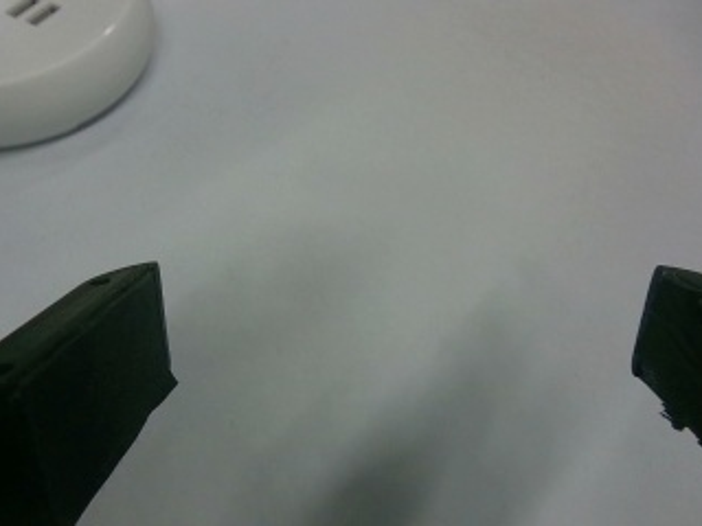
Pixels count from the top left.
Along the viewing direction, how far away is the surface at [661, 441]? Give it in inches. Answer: Somewhere near 5.9in.
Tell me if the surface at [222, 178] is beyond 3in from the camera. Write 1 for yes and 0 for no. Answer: 1
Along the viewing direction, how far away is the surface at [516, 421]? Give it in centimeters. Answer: Depth: 14.7cm.
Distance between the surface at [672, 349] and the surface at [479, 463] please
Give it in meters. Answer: Approximately 0.085m.
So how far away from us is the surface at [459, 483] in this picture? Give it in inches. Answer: Roughly 5.4in.
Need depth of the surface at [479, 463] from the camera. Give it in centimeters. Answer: Looks like 14.0cm.
